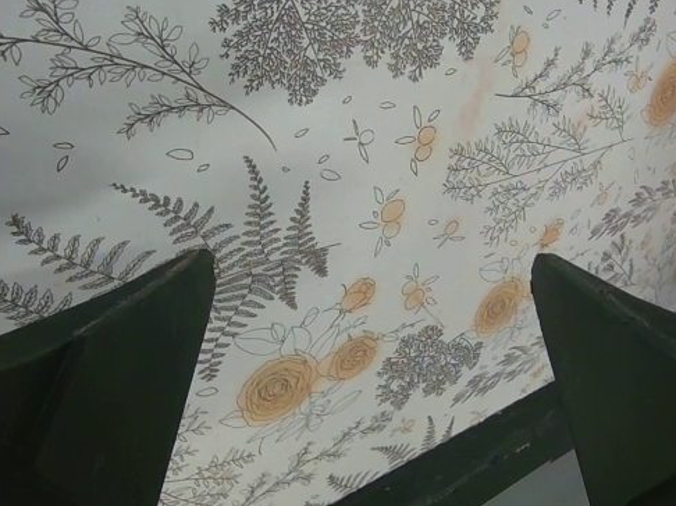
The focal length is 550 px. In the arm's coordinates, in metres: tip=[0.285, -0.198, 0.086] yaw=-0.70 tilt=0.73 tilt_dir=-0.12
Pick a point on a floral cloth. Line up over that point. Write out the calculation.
Floral cloth: pixel (377, 81)
Spot straight below the gripper: (262, 174)
Offset right in the picture: about 0.050 m
Offset up in the picture: about 0.026 m
Picture right, in the arm's axes = (cos(yaw), sin(yaw)) = (cos(-0.70), sin(-0.70)) = (0.765, -0.644)
Picture up, in the arm's axes = (-sin(yaw), cos(yaw)) = (0.644, 0.765)
Move = offset right * picture right + offset up * picture up = 0.050 * (0.765, -0.644) + 0.026 * (0.644, 0.765) = (0.055, -0.012) m
Goal = tip + move = (0.285, -0.198) + (0.055, -0.012) = (0.340, -0.210) m
Length of the move = sqrt(0.055^2 + (-0.012)^2) = 0.056 m
Already lined up (within 0.02 m)? 0.056 >= 0.02, so no
